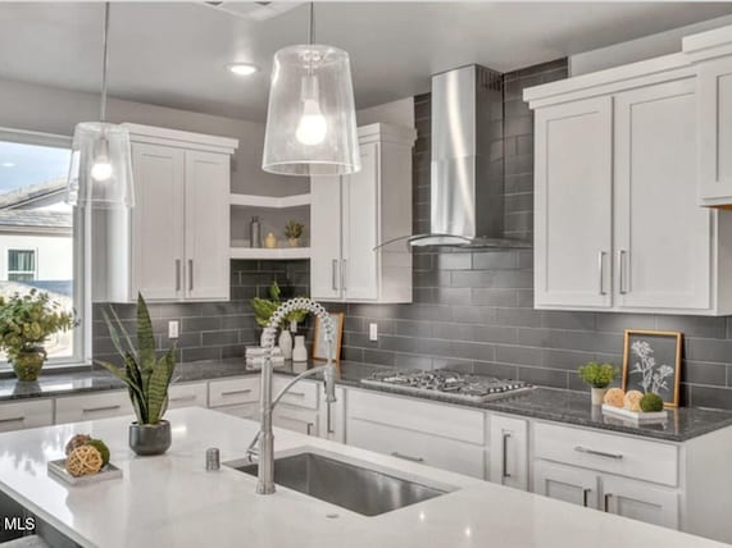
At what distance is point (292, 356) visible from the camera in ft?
15.7

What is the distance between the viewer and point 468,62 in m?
3.68

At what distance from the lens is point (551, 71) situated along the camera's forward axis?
12.1 ft

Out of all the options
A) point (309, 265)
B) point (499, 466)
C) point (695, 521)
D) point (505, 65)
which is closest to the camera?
point (695, 521)

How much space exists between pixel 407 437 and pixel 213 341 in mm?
1839

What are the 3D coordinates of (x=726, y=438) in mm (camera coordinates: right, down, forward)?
(1475, 675, 2845)

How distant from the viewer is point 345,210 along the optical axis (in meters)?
4.34

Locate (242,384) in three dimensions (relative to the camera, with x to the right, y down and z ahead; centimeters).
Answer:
(-77, 69, 431)

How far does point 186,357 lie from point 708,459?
3.22 metres

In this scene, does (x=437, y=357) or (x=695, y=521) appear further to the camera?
(x=437, y=357)

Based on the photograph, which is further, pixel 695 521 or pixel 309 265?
pixel 309 265

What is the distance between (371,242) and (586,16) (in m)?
1.77

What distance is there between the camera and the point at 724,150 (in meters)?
2.66

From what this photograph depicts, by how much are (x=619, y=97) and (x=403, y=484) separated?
2.04 meters

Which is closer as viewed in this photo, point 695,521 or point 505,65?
point 695,521

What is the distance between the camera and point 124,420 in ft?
9.55

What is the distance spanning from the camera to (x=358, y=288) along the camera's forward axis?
168 inches

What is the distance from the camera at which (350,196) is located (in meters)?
4.31

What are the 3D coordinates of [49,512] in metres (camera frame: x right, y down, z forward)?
(-0.83, 0.62, 1.79)

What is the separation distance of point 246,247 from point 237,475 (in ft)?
9.84

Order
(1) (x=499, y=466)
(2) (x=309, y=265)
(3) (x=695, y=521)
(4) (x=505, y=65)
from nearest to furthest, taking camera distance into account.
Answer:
(3) (x=695, y=521) → (1) (x=499, y=466) → (4) (x=505, y=65) → (2) (x=309, y=265)

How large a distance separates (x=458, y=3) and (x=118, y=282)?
101 inches

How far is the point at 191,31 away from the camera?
3223mm
